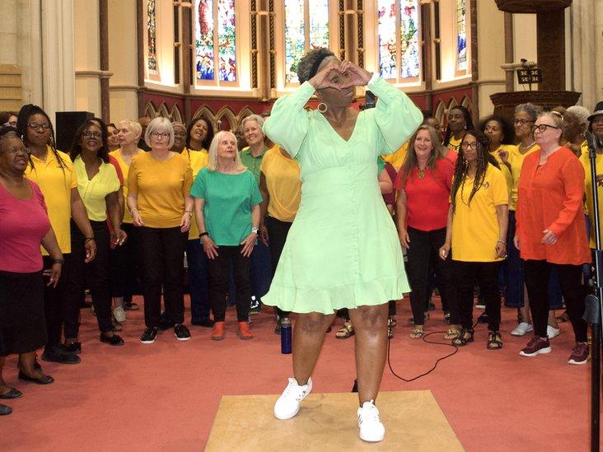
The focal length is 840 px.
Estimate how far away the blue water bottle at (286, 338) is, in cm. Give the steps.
Endpoints: (286, 317), (286, 354)
True size ≈ 23.8 cm
Apparent size = 354 − 317 = 37 px
Depth = focal length × true size ÷ apparent size = 840 × 23.8 ÷ 37 = 540.3 cm
